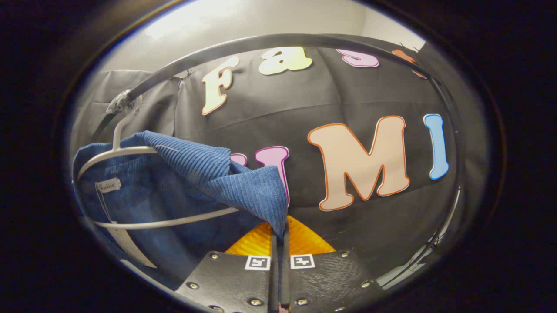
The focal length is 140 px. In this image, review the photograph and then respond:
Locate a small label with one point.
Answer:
(108, 186)

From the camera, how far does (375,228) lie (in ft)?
1.149

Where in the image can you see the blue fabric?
[243,187]

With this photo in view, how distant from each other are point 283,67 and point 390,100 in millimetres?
444

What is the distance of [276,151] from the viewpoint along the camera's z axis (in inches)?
17.39

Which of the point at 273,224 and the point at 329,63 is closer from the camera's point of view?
the point at 273,224

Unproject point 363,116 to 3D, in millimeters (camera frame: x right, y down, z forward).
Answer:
(267, -158, 372)

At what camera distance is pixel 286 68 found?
1.496 feet

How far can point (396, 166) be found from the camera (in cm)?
33.4

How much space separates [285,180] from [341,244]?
0.348 metres

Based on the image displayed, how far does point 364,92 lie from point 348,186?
0.375 m

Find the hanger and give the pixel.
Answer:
[130,152]

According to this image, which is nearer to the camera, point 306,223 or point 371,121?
point 371,121

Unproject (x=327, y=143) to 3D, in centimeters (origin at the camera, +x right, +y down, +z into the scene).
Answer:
(13.7, -5.5, 38.6)

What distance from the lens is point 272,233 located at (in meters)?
0.096

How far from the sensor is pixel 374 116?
1.177 feet

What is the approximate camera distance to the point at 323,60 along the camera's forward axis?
1.367 ft

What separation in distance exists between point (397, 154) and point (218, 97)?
2.496 ft

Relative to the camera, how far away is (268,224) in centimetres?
11.1
